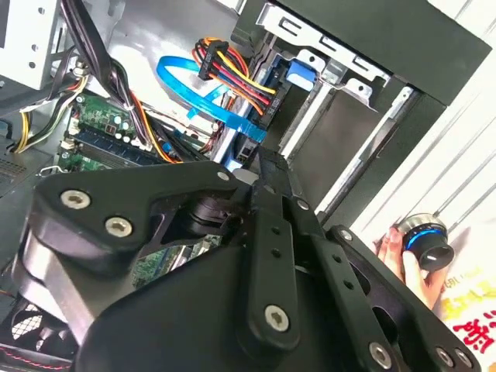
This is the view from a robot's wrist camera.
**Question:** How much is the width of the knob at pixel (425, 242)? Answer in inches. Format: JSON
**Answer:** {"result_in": 2.5}

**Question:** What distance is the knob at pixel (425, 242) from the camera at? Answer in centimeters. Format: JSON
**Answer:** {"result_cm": 39.5}

